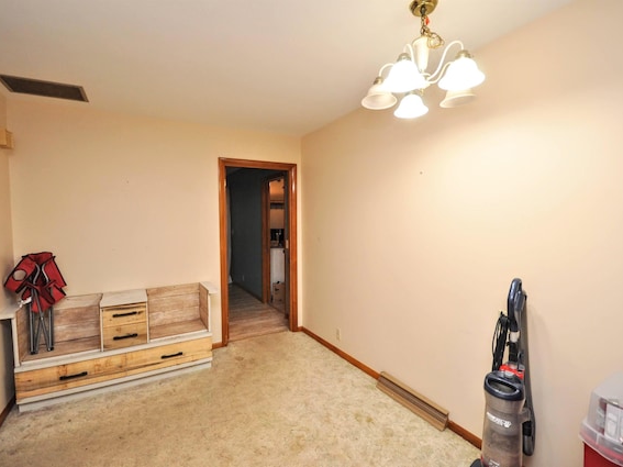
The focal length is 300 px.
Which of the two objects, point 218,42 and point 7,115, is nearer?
point 218,42

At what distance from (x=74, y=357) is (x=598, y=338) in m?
3.54

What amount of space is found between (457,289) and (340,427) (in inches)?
51.1

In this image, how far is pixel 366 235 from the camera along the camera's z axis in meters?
2.91

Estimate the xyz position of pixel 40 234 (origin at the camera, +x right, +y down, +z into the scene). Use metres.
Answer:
(-2.46, 0.01, 2.69)

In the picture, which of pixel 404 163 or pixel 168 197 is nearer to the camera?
pixel 404 163

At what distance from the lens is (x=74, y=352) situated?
2.54 metres

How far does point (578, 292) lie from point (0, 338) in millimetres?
3779

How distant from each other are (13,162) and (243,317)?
3.13 m

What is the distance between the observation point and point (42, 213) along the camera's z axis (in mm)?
2698

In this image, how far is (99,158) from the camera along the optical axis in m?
2.90

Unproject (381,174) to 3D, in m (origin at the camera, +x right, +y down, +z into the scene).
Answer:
(0.62, -0.53, 2.70)

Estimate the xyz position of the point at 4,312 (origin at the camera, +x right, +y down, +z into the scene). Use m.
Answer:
(-2.31, 0.60, 2.23)

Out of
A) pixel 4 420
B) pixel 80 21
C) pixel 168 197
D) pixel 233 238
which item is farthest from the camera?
pixel 233 238

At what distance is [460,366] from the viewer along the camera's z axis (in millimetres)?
2108

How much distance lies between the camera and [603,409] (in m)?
1.26

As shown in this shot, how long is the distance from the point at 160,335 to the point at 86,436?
94 cm

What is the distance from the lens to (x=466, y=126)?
1997 mm

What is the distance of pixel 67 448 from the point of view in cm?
196

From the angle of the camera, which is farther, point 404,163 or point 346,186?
point 346,186

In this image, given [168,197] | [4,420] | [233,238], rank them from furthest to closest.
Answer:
[233,238], [168,197], [4,420]

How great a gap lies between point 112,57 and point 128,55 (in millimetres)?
116

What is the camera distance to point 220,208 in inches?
137
